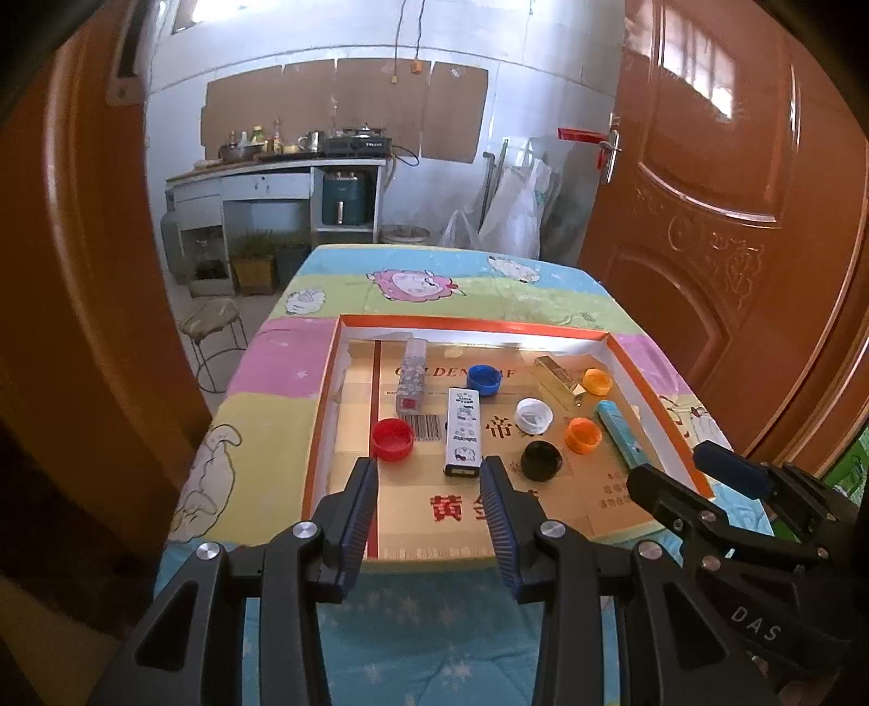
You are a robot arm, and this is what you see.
1. Suppose two copies of the teal box at (619,432) slid sideways at the same speed in opposite directions. Which way, right or left, is the one that exits the photo first going? Return JSON.
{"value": "right"}
2. To look directly at the stool at (212,326), should a person facing the camera head-on turn right or left? Return JSON.
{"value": "right"}
3. If you extend the line from the stool at (212,326) through the red cap at (392,439) beyond the red cap at (392,439), does it keep heading right or left horizontally? Return JSON.
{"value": "right"}
4. Suppose we store range-from-camera for the black cap at (541,459) and the stool at (212,326). Which gets the maximum of the two ranges, the stool at (212,326) or the black cap at (541,459)? Return JSON.
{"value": "the stool"}
